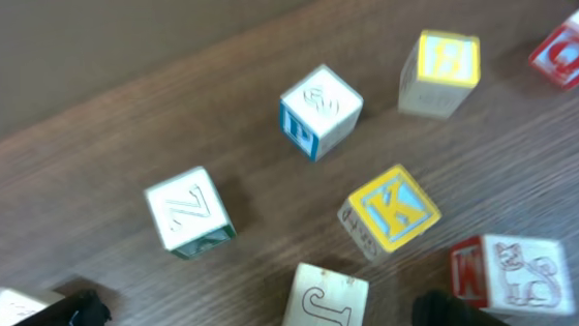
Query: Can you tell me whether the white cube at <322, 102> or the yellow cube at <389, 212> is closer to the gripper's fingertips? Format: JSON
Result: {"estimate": "yellow cube"}
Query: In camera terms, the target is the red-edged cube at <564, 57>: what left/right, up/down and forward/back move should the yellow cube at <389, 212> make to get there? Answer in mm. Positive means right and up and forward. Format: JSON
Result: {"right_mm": 112, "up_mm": 83, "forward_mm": 38}
